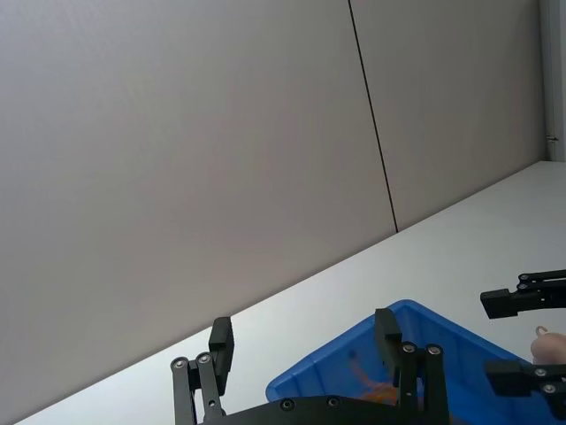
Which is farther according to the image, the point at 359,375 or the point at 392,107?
the point at 392,107

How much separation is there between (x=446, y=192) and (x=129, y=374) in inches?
28.32

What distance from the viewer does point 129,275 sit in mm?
534

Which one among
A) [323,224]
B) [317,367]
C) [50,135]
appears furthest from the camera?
[323,224]

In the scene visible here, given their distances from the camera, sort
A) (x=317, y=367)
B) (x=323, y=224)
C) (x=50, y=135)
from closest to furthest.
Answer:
(x=317, y=367)
(x=50, y=135)
(x=323, y=224)

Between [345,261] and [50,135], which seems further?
[345,261]

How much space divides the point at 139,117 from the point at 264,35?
0.24 metres

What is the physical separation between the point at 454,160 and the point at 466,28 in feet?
0.90

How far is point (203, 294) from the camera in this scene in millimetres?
593

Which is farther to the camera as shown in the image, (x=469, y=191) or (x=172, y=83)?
(x=469, y=191)

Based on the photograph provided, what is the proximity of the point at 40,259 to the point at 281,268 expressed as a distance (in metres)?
0.38

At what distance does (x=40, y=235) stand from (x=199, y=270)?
9.08 inches

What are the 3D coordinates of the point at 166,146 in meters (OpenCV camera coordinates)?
(-0.176, -0.103, 0.529)

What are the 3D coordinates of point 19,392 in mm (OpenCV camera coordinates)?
(-385, 262, 506)

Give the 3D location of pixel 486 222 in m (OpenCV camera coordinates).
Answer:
(0.393, 0.016, 0.663)

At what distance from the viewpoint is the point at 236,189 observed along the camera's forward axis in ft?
1.90

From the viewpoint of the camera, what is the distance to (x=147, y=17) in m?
0.49

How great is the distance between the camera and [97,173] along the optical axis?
0.50 m

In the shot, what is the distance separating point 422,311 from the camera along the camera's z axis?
1.206ft

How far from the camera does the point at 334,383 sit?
35.8 centimetres

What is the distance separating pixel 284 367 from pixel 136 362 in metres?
0.27

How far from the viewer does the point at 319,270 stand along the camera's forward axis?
67.9 centimetres

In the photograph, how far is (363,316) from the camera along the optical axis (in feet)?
1.65
